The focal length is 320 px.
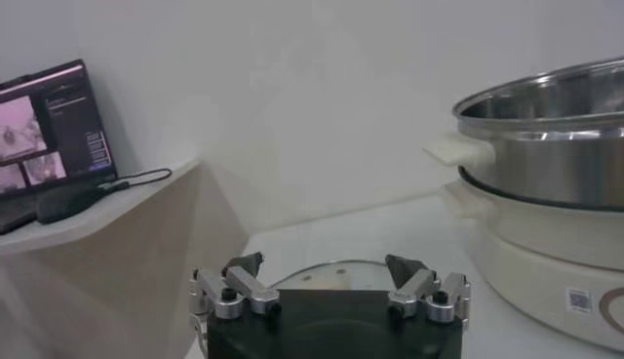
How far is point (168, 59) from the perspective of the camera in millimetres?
661

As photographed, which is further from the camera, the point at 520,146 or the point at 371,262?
the point at 371,262

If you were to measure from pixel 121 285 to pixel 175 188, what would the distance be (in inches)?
13.28

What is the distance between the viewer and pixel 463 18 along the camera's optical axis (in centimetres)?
59.0

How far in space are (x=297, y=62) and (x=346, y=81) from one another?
0.341 feet

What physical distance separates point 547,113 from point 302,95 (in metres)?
0.416

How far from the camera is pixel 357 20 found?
1.992 feet

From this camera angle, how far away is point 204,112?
2.250 feet

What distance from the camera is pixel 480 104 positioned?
0.425 meters

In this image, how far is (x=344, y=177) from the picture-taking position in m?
0.695

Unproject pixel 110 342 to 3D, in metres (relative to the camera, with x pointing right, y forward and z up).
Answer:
(-0.582, 0.909, -0.463)

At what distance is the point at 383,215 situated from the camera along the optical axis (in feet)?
2.155

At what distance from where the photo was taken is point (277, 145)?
691mm

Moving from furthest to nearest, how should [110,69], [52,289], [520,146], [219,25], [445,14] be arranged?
[52,289]
[110,69]
[219,25]
[445,14]
[520,146]

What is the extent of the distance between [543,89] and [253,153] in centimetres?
52.3

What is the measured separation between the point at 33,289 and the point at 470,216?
111.3 centimetres

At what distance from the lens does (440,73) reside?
24.45 inches

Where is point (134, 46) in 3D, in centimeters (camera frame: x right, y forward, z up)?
(-37.3, 66.0, 27.9)

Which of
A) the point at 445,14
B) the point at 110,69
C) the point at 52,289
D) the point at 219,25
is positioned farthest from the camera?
the point at 52,289

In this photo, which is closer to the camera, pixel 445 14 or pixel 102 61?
pixel 445 14

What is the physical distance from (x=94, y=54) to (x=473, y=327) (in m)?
0.837

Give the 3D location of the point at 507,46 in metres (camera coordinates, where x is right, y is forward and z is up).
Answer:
(0.364, 0.596, 0.252)

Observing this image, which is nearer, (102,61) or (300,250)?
(300,250)
